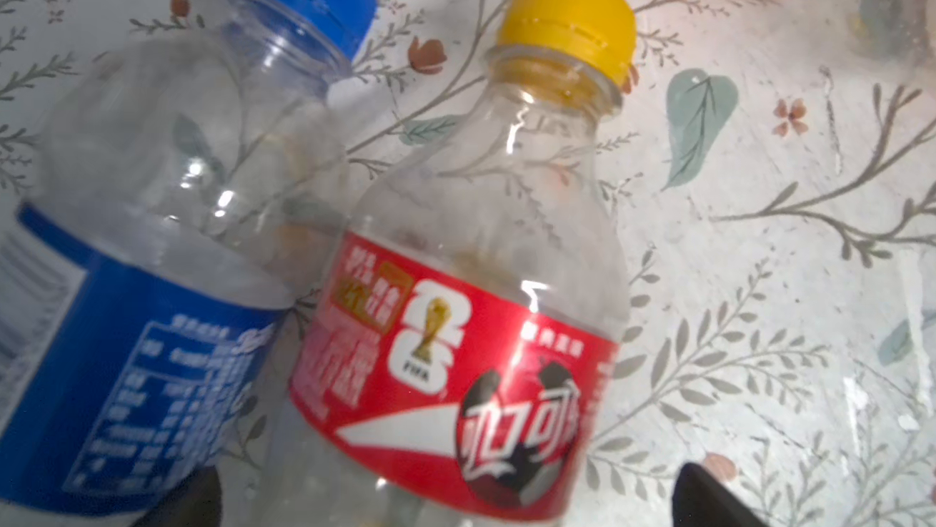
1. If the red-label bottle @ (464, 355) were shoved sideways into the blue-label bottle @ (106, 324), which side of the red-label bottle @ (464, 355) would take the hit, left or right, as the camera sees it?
left
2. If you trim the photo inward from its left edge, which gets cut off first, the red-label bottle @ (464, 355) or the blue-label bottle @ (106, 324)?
the blue-label bottle
